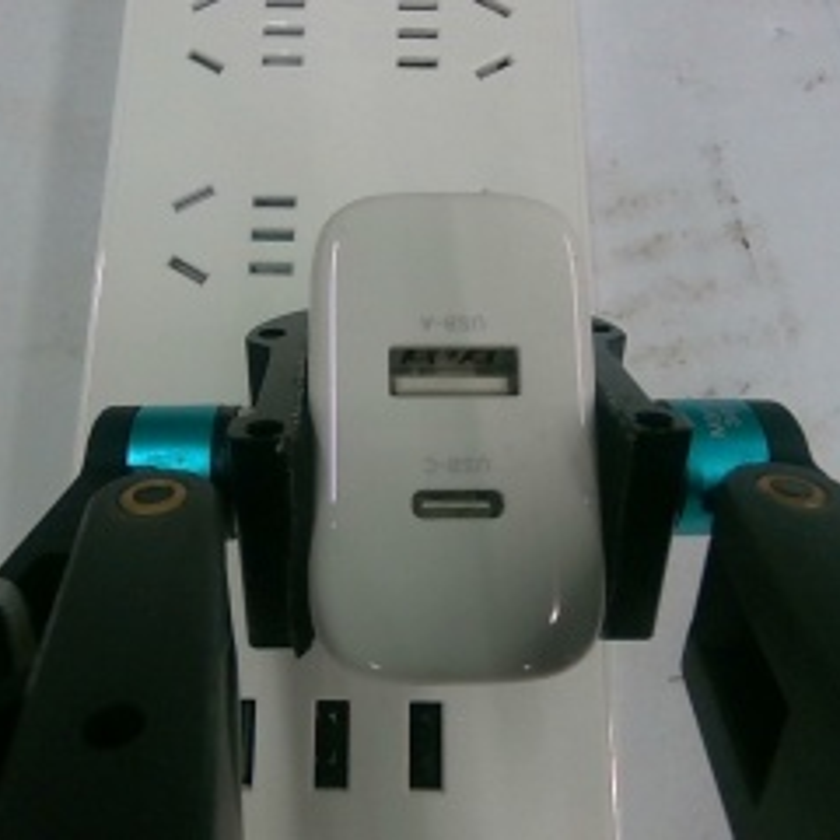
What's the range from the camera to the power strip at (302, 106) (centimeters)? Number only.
14
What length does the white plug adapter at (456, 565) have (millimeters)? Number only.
57
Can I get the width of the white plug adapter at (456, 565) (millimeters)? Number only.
32
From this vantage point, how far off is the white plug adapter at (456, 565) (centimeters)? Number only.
8
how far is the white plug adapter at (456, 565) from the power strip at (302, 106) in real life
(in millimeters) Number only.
94
